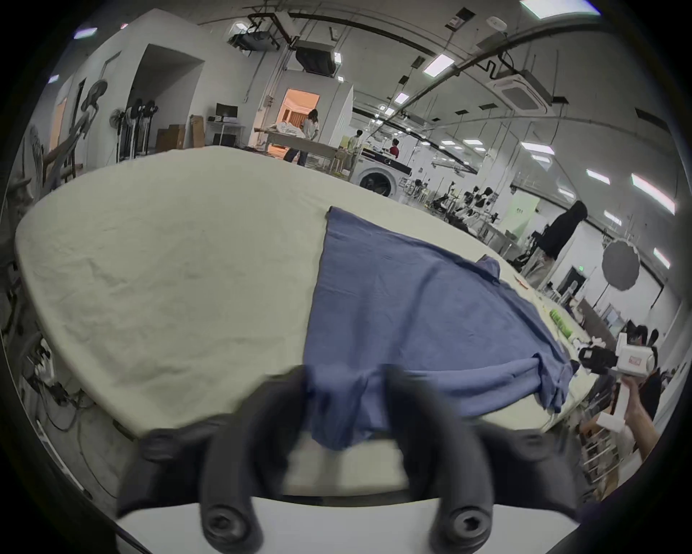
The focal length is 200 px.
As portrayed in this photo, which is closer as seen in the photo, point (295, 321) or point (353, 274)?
point (295, 321)

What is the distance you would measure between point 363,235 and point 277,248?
0.201 metres

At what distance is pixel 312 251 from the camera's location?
11.84 inches

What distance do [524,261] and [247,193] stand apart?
4.943 metres

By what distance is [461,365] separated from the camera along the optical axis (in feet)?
0.699

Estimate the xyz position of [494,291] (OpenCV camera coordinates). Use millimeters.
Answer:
(407, 39, 468)

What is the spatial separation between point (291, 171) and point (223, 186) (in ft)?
1.462

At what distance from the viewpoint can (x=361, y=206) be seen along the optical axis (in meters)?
0.636

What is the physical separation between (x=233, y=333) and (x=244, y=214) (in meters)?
0.245

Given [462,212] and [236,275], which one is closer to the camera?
[236,275]

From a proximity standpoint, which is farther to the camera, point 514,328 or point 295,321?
point 514,328

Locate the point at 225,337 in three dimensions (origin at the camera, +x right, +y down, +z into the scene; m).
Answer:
(-0.100, 0.050, 0.146)

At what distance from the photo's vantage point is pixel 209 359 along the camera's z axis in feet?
0.413

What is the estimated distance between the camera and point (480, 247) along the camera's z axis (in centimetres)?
104.6

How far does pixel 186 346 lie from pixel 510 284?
3.136 feet

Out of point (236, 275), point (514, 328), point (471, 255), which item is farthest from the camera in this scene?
point (471, 255)

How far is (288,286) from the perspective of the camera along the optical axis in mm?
222

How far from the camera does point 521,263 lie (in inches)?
130.16

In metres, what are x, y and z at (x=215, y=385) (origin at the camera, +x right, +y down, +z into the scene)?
(-0.094, 0.077, 0.113)

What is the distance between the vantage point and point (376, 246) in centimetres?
39.5

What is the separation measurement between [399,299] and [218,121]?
6382mm

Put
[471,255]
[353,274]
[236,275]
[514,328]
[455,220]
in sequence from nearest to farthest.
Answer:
[236,275]
[353,274]
[514,328]
[471,255]
[455,220]

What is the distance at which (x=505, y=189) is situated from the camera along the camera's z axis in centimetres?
544.5
